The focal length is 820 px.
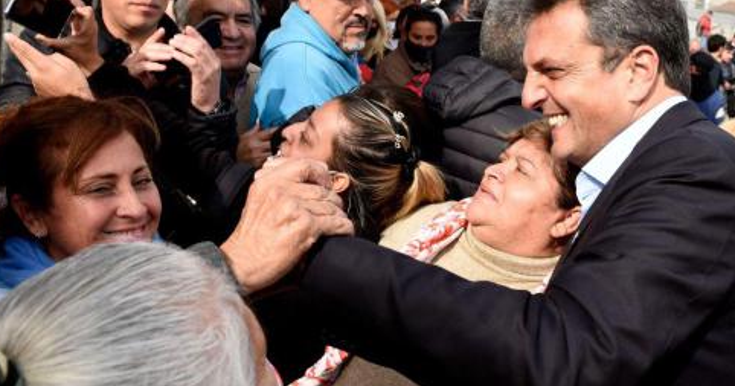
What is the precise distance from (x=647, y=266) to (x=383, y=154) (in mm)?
1371

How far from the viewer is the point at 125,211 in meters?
1.82

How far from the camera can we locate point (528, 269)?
2.31m

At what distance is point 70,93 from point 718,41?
13.3m

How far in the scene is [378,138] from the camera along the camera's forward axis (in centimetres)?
262

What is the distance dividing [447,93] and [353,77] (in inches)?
24.4

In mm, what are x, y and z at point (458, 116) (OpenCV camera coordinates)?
(351, -295, 3185)

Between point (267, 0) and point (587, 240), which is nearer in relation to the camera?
point (587, 240)

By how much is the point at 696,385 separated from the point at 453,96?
6.21ft

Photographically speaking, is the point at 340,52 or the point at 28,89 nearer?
the point at 28,89

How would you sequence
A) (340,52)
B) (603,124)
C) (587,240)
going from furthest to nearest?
(340,52) > (603,124) > (587,240)

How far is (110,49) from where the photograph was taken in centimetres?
272

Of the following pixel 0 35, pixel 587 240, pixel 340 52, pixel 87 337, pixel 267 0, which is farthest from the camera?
pixel 267 0

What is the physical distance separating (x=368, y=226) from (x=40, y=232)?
101 cm

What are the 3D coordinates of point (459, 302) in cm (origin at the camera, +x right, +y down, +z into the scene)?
(15, 18, 137)

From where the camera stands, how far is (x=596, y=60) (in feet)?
5.89

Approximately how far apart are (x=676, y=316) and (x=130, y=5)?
2.16m

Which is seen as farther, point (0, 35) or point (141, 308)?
point (0, 35)

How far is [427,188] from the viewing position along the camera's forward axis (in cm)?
276

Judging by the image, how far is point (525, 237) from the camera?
2.32 metres

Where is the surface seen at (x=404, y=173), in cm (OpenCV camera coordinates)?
(12, -6, 268)

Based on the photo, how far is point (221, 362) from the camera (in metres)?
1.16

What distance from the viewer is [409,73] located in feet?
16.2
